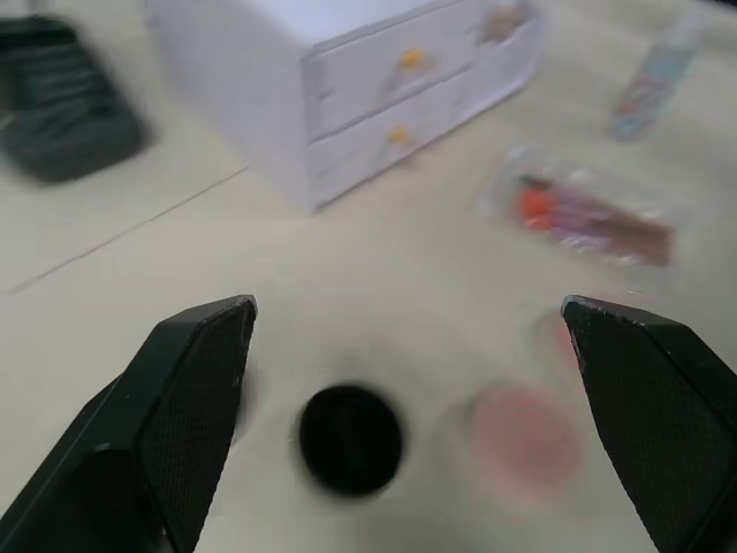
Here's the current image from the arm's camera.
- Find which of the spot at (652, 483) and the spot at (93, 248) lies farther from the camera.
- the spot at (93, 248)
- Can you tell me which is farther away, the spot at (374, 103) or the spot at (667, 81)?
- the spot at (667, 81)
- Taking 50 cm as the threshold, is the spot at (546, 221) beyond it from the camera?
- no
- how far away is the spot at (397, 85) from the camera in this shot
(in cm)
- 30.0 cm
- What is the distance between the camera and the spot at (339, 460), in cm?
- 19.6 cm
